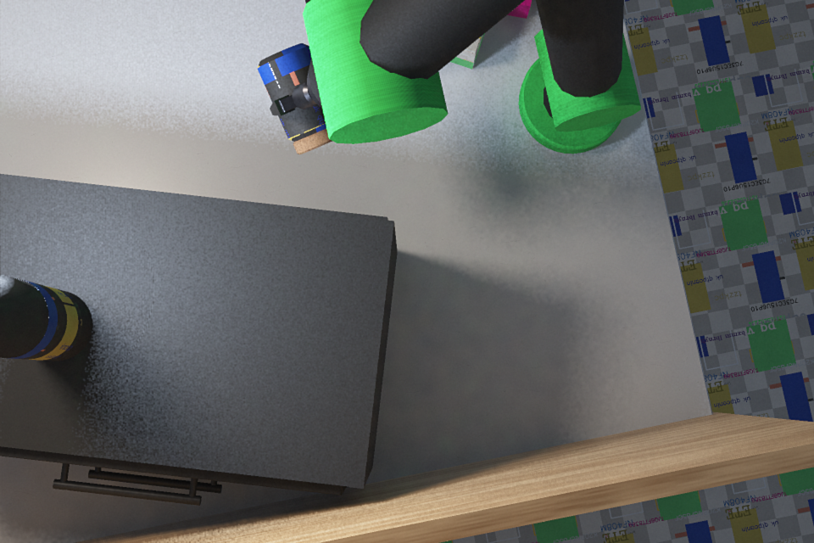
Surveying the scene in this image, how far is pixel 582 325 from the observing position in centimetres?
152.8

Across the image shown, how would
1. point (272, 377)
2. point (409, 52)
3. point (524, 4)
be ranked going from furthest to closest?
point (524, 4) → point (272, 377) → point (409, 52)

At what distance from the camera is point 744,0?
7.714 feet

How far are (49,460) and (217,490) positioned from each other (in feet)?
0.829

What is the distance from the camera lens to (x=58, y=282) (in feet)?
4.052

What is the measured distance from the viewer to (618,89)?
1.354 meters

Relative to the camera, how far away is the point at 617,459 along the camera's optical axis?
1184 mm

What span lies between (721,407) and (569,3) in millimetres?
1471

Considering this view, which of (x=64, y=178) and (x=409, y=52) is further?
(x=64, y=178)

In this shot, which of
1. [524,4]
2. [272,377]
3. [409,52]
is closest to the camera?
[409,52]

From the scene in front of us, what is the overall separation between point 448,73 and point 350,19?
0.602 metres

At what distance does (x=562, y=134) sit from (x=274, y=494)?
0.609 metres

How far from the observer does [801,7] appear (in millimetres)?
2349

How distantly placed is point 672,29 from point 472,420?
1175 mm

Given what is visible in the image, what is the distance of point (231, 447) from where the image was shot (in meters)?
1.218

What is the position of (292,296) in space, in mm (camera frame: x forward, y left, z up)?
(1233, 124, -27)

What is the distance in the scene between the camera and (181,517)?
1505 millimetres

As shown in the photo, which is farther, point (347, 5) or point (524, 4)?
point (524, 4)

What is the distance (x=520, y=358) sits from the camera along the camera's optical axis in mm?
1524

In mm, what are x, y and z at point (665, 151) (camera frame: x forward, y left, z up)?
(2321, -524, 244)

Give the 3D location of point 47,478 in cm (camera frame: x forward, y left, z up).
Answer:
(151.1, 47.4, -27.3)

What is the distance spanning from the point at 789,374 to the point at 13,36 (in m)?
1.573
